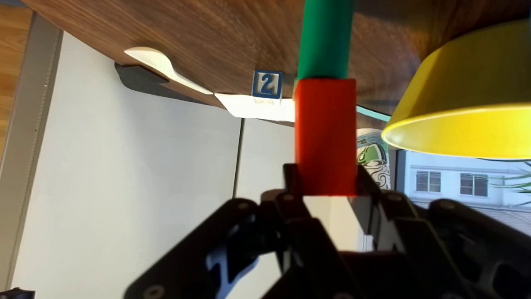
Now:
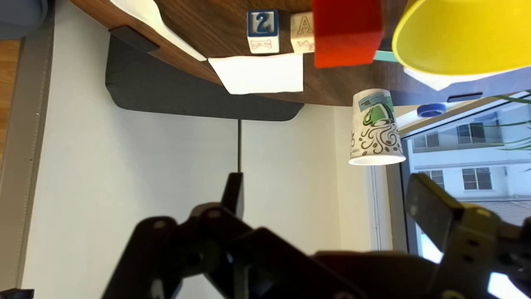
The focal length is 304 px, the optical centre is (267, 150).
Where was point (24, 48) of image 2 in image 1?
[36, 18]
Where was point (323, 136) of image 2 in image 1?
hidden
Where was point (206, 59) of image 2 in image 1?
[213, 93]
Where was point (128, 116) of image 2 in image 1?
[135, 97]
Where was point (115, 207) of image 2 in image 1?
[114, 186]
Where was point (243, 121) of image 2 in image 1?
hidden
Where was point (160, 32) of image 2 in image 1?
[169, 76]
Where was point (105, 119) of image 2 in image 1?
[112, 98]
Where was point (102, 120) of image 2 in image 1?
[108, 99]
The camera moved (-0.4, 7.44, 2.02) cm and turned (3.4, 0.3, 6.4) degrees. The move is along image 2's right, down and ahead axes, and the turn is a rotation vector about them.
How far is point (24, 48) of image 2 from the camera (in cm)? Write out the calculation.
Match in image 1: (36, 18)
Lens distortion: small
With the camera's turn undone = (36, 18) rotated by (-3.4, -0.3, -6.4) degrees = (26, 64)
Disparity in y = 64 − 48 = 16 px
Pixels from centre = 64 − 150 = -86 px
Depth = (focal length × move down − pixels from centre × move ahead) / disparity = (304 × 7.44 − (-86) × 2.02) / 16 = (2261.76 − (-173.72)) / 16 = 2435.48 / 16 = 152.2 cm
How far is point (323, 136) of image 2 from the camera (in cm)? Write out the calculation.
Match in image 1: hidden, so can't triangulate
Depth ≈ 181.8 cm
